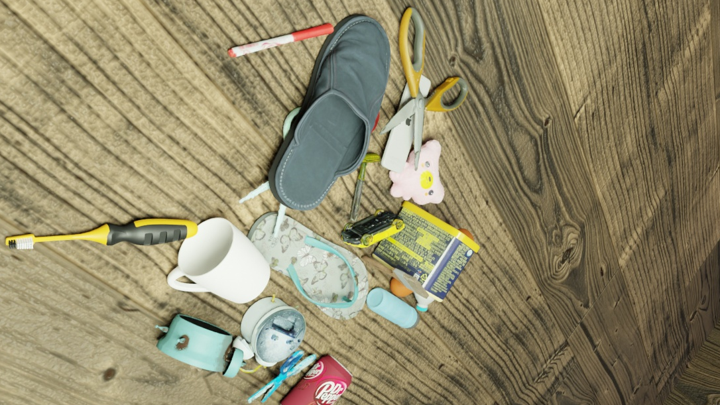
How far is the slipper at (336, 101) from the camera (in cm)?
75.7
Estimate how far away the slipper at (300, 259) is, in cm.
87.8
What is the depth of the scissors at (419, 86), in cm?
87.8
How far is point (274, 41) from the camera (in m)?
0.713
